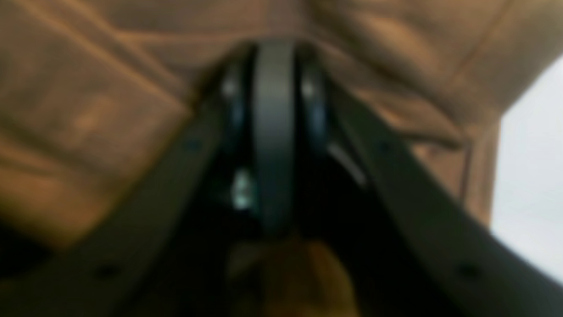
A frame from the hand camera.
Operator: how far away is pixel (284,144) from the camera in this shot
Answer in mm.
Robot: 94 millimetres.
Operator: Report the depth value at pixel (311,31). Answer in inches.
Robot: 4.6 inches.
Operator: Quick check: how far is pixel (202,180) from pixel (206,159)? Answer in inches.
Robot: 0.2 inches.
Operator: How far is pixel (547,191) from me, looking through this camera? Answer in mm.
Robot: 132 millimetres.
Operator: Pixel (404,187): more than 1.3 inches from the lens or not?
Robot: Yes.
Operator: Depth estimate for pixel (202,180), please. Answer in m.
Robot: 0.076 metres.
